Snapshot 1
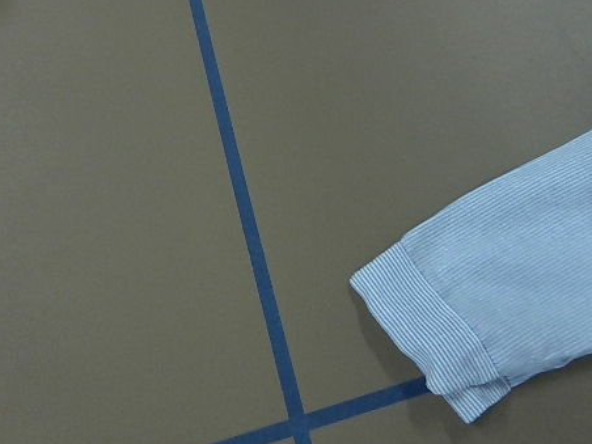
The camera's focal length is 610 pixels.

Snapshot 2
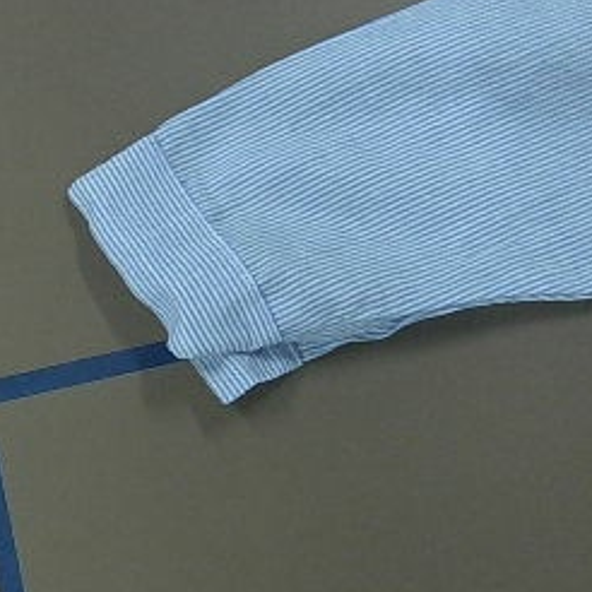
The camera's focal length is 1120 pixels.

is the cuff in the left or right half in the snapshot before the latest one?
Right

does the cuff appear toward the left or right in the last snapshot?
Left

